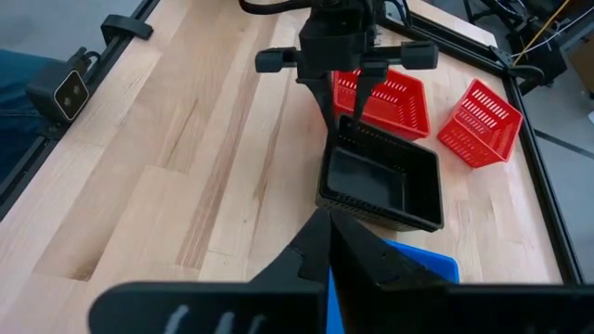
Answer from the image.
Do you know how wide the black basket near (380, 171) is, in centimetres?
about 15.6 centimetres
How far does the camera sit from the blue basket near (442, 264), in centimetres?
about 33.3 centimetres
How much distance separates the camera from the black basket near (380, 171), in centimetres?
about 44.3 centimetres
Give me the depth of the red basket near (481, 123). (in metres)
about 0.581 metres
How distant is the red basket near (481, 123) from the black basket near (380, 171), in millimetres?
about 284 millimetres
